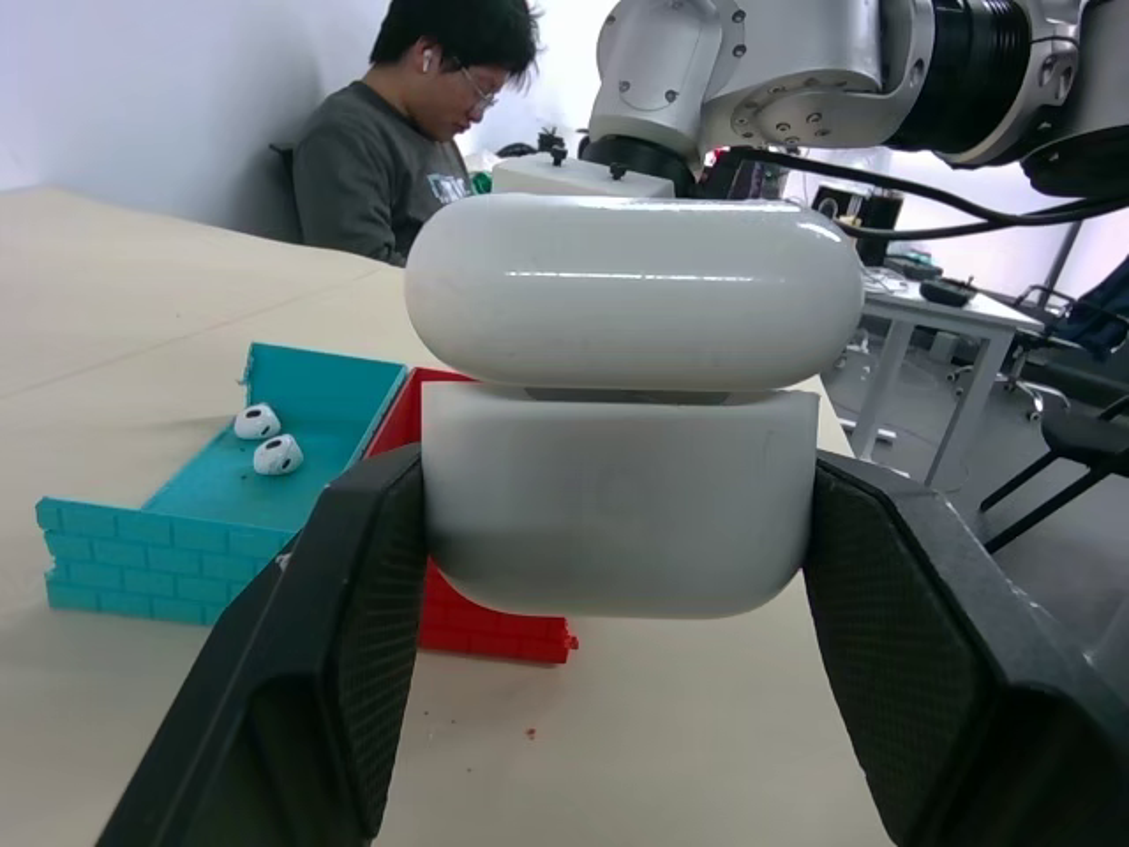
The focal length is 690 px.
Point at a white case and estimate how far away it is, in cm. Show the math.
Position in the image: (621, 404)
Endpoints: (426, 497), (810, 507)
Size in pixels = sqrt((810 - 426)^2 + (507 - 497)^2) = 384 px
True size: about 4.9 cm
Depth = focal length * true size / size in pixels = 690 * 4.9 / 384 = 8.8 cm
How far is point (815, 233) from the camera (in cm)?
7.9
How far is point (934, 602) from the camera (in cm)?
6.2
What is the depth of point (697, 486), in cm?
8.2
